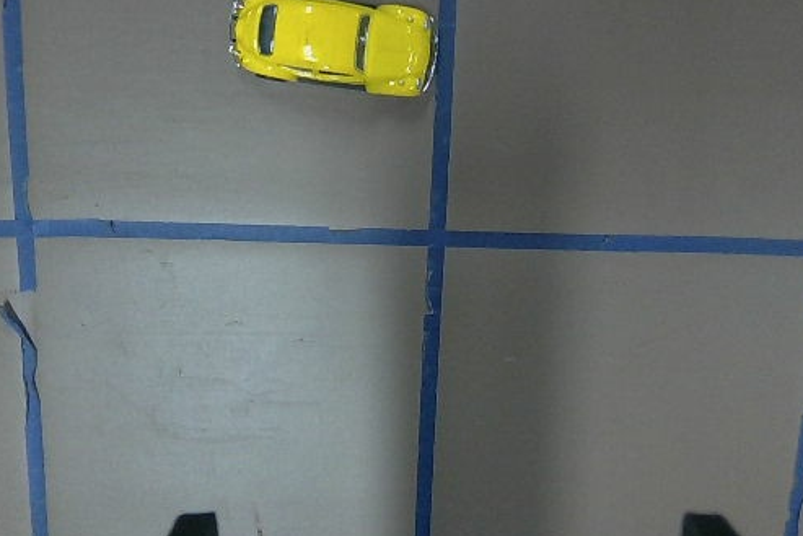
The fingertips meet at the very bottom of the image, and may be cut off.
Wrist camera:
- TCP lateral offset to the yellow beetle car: 7 cm left
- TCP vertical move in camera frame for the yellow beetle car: up
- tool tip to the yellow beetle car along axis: 25 cm
